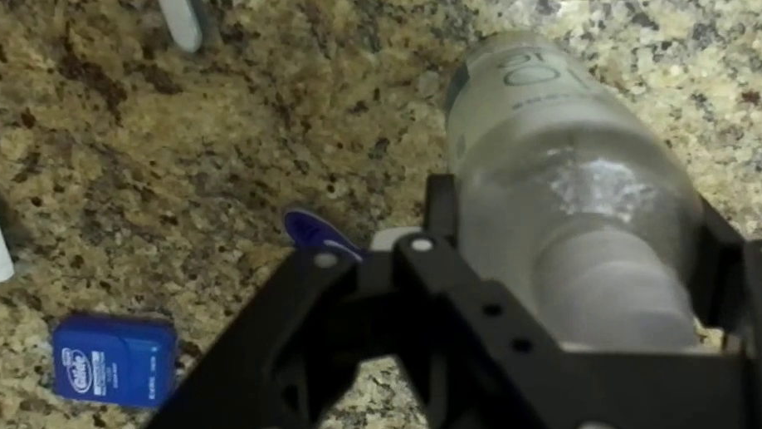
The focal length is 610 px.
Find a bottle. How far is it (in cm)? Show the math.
Position in the image: (577, 196)
Edges: (457, 192), (695, 192)
Apparent size = 695 − 457 = 238 px
Real size ≈ 5.2 cm
Distance = focal length × real size / apparent size = 610 × 5.2 / 238 = 13.3 cm
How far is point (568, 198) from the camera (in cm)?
12.5
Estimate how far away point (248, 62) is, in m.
0.246
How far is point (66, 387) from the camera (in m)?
0.277
